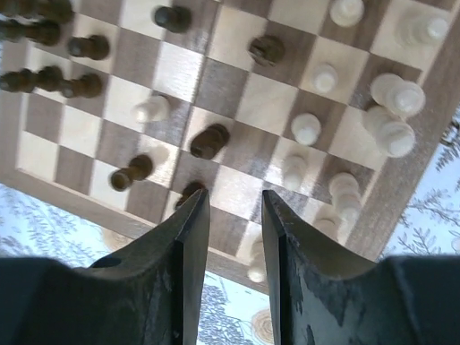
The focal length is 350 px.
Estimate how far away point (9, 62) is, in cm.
24.2
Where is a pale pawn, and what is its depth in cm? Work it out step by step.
Position in the image: (399, 96)
Opposite edges: (389, 110), (404, 81)
Size in the image = √((404 - 389)² + (110 - 81)²) = 33 px
True size ≈ 1.4 cm
Depth = focal length × true size / size in the image = 350 × 1.4 / 33 = 14.8 cm
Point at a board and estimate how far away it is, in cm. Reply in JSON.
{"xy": [71, 142], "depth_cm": 24.8}
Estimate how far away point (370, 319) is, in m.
0.039
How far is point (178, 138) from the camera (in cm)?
22.9
